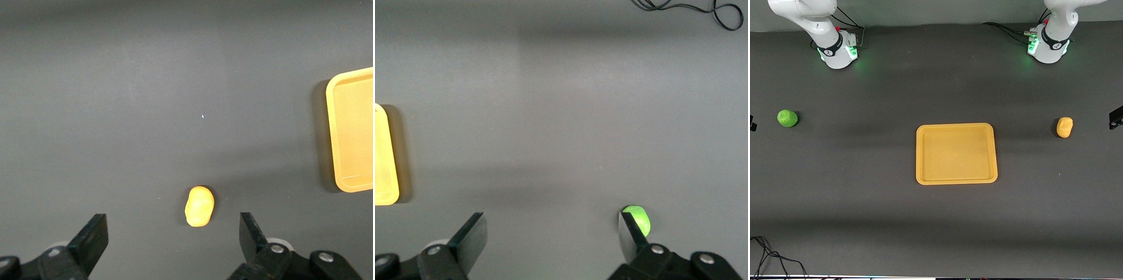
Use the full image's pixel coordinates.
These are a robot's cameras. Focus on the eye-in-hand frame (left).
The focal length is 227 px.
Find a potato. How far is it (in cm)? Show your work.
Position in the image: (198, 206)
Edge pixels: (194, 227), (205, 187)
Size in the image = sqrt((205 - 194)^2 + (227 - 187)^2) = 41 px
Actual size ≈ 9.2 cm
Distance = focal length * actual size / size in the image = 227 * 9.2 / 41 = 50.9 cm
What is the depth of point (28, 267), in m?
0.10
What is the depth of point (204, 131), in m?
0.52
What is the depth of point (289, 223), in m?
0.54
